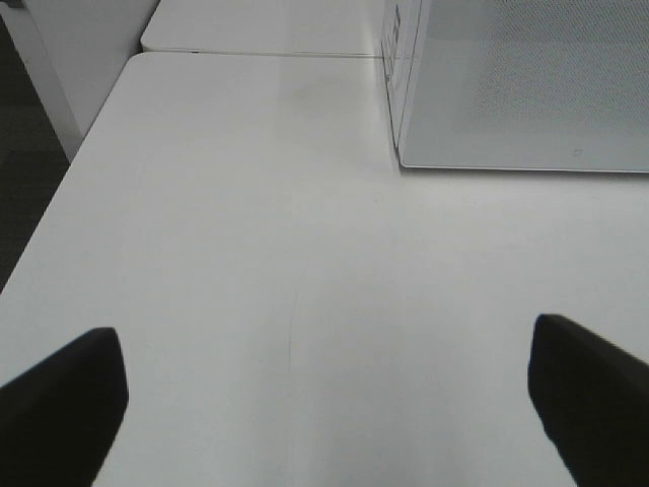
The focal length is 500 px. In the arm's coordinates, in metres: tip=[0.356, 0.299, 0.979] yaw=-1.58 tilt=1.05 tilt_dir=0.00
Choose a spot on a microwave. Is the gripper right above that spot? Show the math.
Microwave: pixel (527, 82)
Spot straight below the gripper: below the image
Error right in the image ≈ 0.186 m
Error up in the image ≈ 0.331 m
Image right, in the arm's axes = (cos(yaw), sin(yaw)) = (cos(-1.58), sin(-1.58)) = (-0.009, -1.000)
Image up, in the arm's axes = (-sin(yaw), cos(yaw)) = (1.000, -0.009)
Move = error right * image right + error up * image up = 0.186 * (-0.009, -1.000) + 0.331 * (1.000, -0.009) = (0.329, -0.189) m
Goal = tip + move = (0.356, 0.299) + (0.329, -0.189) = (0.685, 0.110) m
Distance to move = sqrt(0.329^2 + (-0.189)^2) = 0.379 m
Lined up (within 0.02 m)? 0.379 >= 0.02, so no
